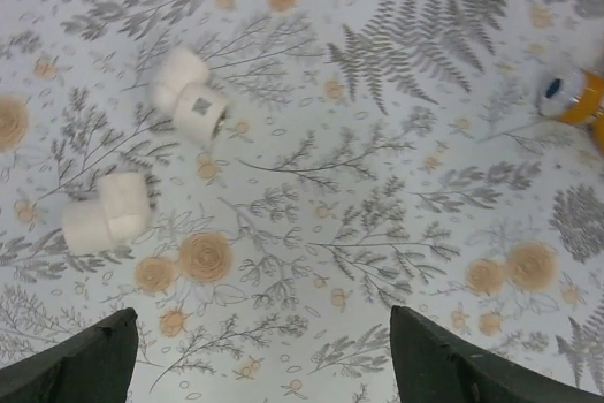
Operator: Starting above the white elbow fitting at pixel (x=107, y=221), does the gripper need to move right in the image to reach the orange faucet at pixel (x=578, y=97)?
Robot: yes
Operator: From the camera's view, the orange faucet at pixel (x=578, y=97) is on which side of the white elbow fitting at pixel (x=107, y=221): left or right?
Robot: right
